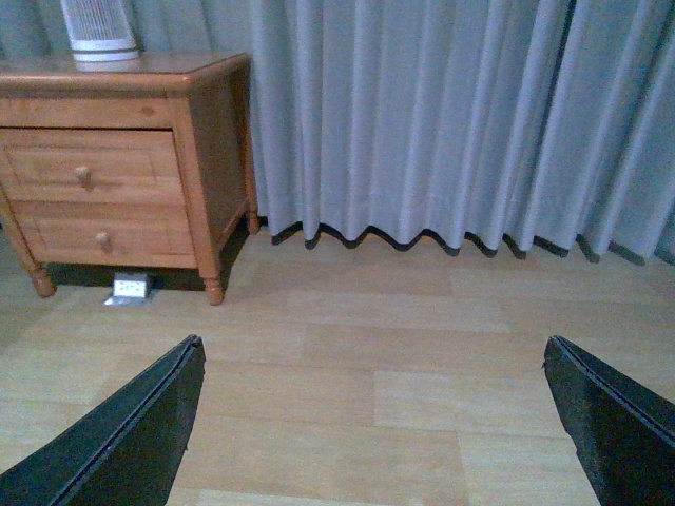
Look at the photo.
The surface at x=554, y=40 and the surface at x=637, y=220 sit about 52.1 centimetres from each other.
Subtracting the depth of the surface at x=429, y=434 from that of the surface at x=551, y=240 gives 46.5 centimetres.
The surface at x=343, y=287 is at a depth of 103.9 centimetres.
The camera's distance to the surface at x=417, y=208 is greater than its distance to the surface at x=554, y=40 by 24.9 centimetres.
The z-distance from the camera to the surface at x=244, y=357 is 83.7 centimetres.
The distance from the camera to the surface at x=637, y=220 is 107.3 centimetres.
